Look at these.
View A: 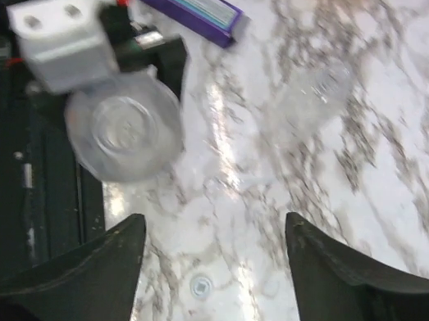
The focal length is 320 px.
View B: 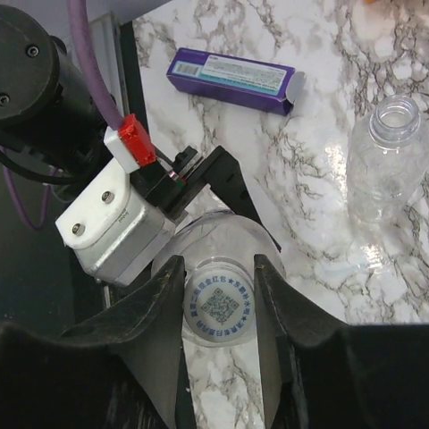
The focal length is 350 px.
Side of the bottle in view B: right.
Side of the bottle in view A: left.
